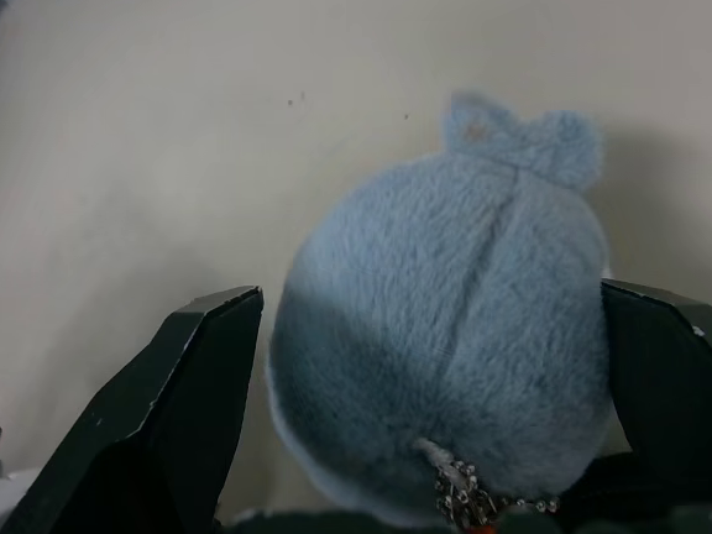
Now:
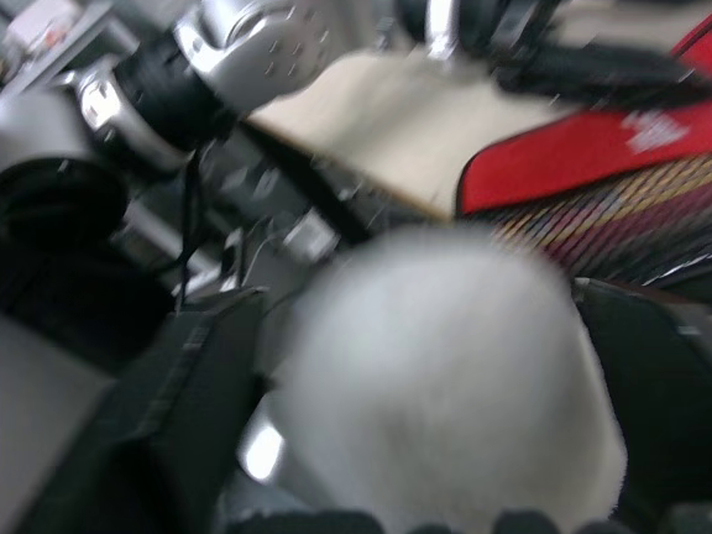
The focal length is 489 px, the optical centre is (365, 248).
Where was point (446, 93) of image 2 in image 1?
hidden
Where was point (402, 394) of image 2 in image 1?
moved
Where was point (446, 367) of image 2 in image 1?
moved
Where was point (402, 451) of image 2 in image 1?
moved
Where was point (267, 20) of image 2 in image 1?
out of view
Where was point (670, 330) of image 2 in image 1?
on the gripper
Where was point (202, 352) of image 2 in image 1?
on the gripper
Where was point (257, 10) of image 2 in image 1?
out of view
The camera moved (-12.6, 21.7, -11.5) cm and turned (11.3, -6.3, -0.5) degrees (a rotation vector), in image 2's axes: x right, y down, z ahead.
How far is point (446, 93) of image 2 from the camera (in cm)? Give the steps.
In image 1: hidden, so can't triangulate
Estimated depth ~ 31.2 cm
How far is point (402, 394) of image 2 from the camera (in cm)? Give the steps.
In image 1: it moved, so can't triangulate
Estimated depth ~ 8.9 cm
